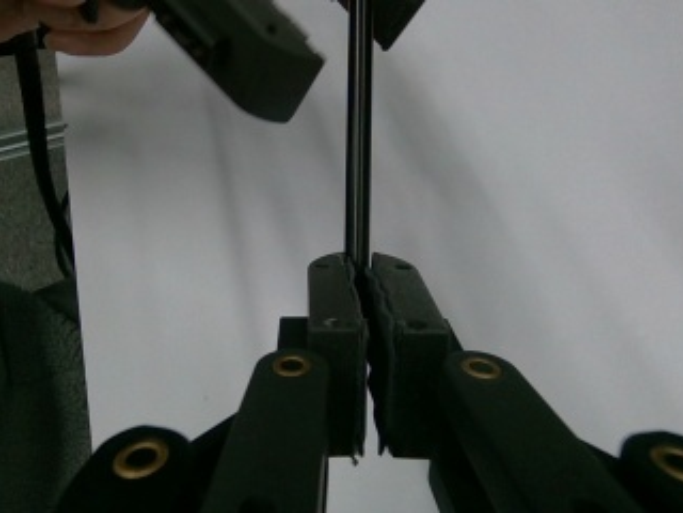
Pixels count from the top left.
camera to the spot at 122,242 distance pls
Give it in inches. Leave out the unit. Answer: 8.2
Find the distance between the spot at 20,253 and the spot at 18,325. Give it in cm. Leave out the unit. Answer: 63.5
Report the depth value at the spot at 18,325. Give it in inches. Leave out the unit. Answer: 9.6
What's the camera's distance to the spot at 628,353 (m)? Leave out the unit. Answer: 0.182
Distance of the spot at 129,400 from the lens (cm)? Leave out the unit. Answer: 17.6
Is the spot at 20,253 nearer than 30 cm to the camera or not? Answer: Nope
